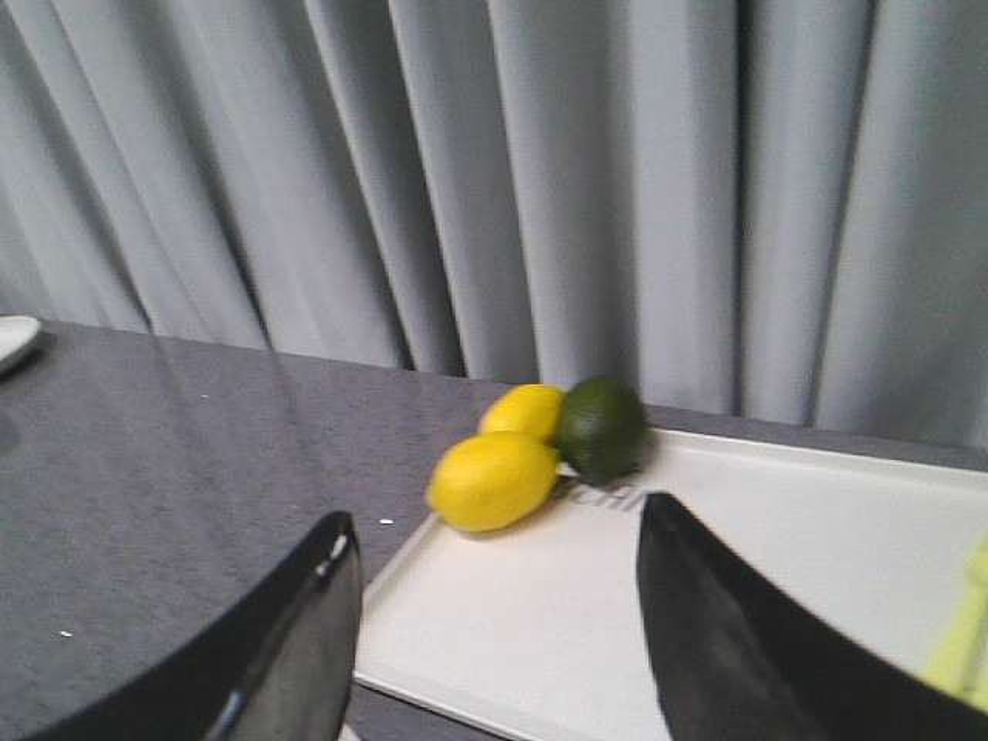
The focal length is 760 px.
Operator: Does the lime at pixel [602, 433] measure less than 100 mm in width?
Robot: Yep.
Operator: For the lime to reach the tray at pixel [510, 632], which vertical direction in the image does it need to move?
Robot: Down.
